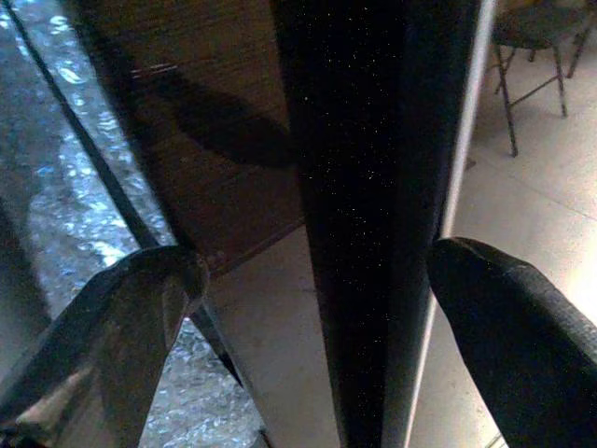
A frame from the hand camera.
Camera distance of point [210, 386], in cm?
~17.9 cm

Next: point [150, 68] or point [219, 428], which is closer to the camera?
Point [150, 68]

Compared with point [533, 400], is point [236, 407] closer to the camera? Reply YES or NO.
NO

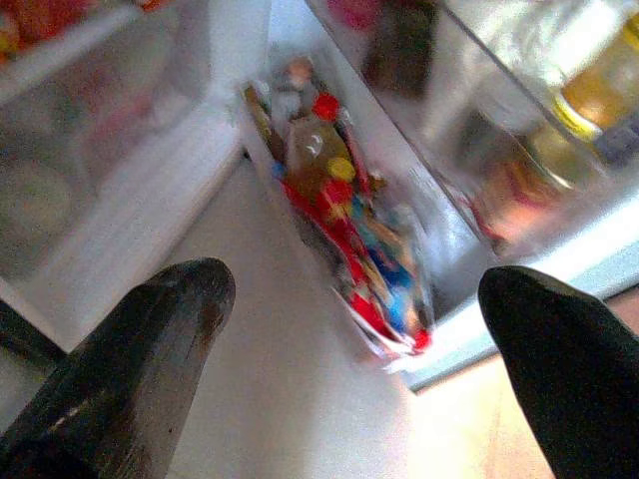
Camera distance of point [135, 184], in cm?
~68.7 cm

Next: point [363, 255] or point [467, 420], which is closer to the camera?
Point [363, 255]

Compared with point [537, 293], is point [182, 138] closer to the camera? Reply YES or NO.
NO

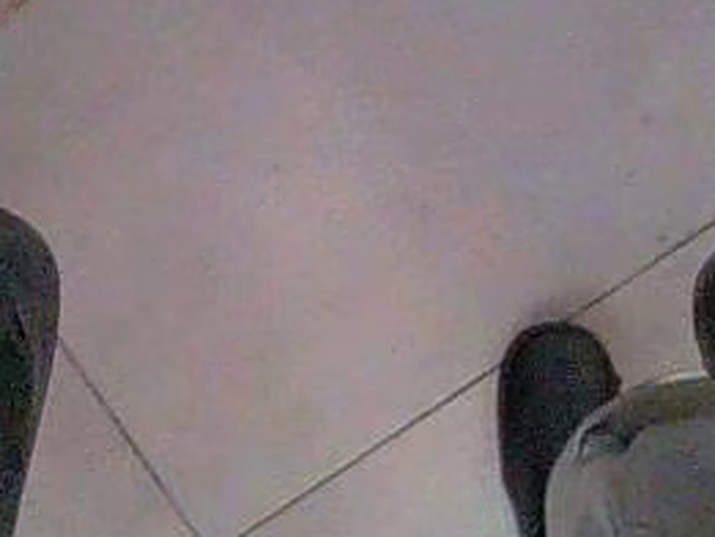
Camera distance of point [234, 269], in cm?
~64.7 cm

